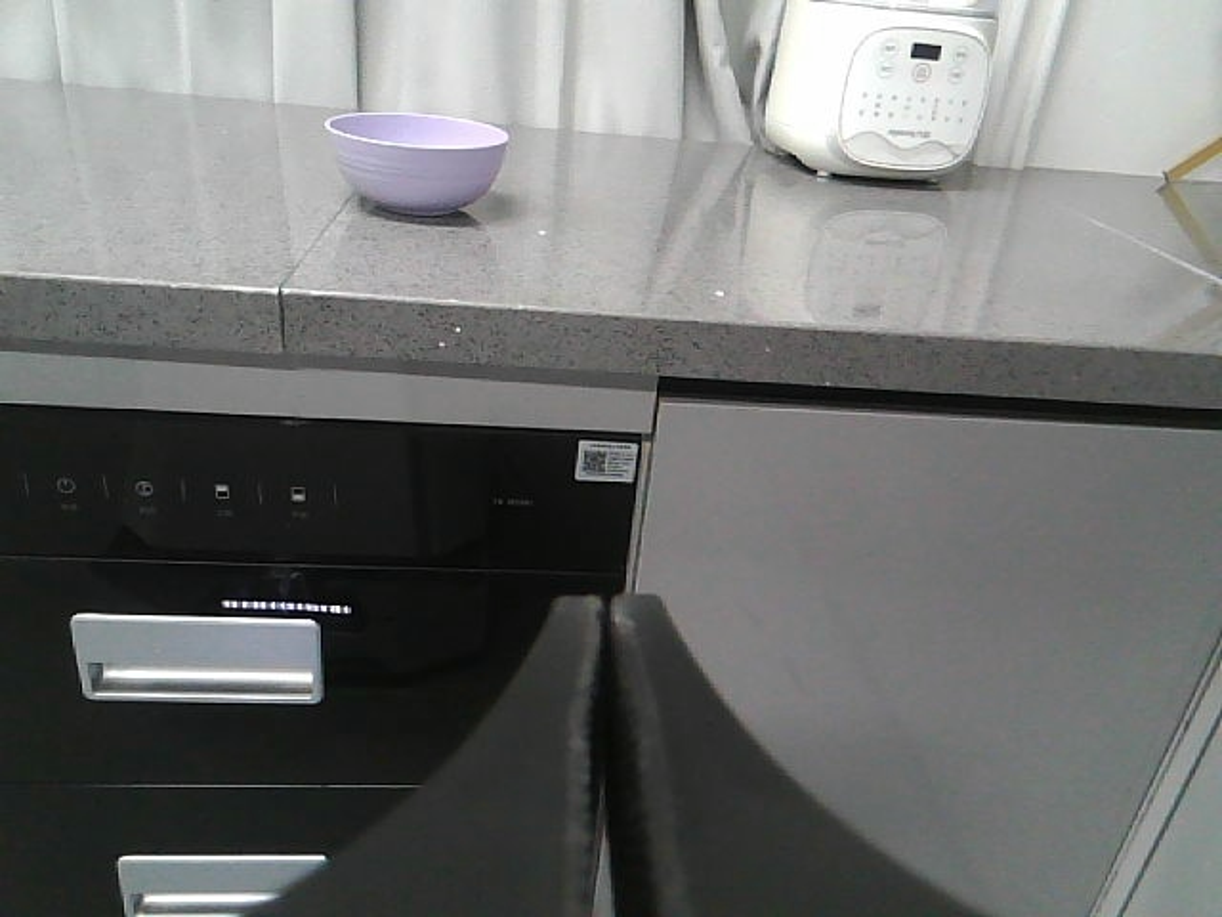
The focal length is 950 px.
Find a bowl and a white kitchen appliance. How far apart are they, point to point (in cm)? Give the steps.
Bowl: at (417, 163), depth ≈ 66.5 cm
White kitchen appliance: at (881, 81), depth ≈ 93.2 cm
Gap across the image ≈ 42.4 cm
Depth gap = 93.2 − 66.5 = 26.7 cm
Distance = √(gap across the image² + depth gap²) = √(42.4² + 26.7²) = 50.1 cm
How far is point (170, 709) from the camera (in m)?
0.701
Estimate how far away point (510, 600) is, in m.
0.677
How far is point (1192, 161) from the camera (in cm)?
118.0
